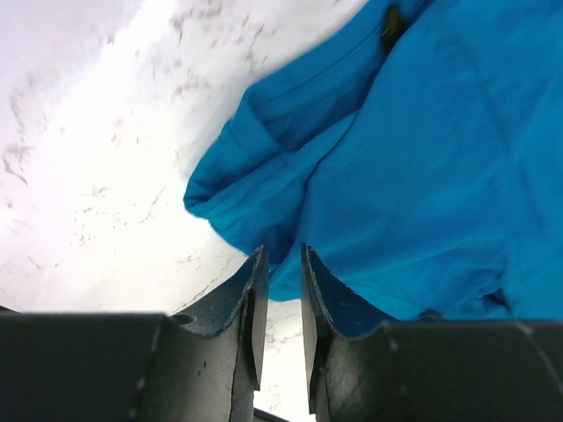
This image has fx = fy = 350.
pixel (331, 316) camera depth	8.0 cm
pixel (340, 90) camera depth	17.9 cm
pixel (506, 191) camera depth	22.3 cm
pixel (352, 83) camera depth	17.8 cm
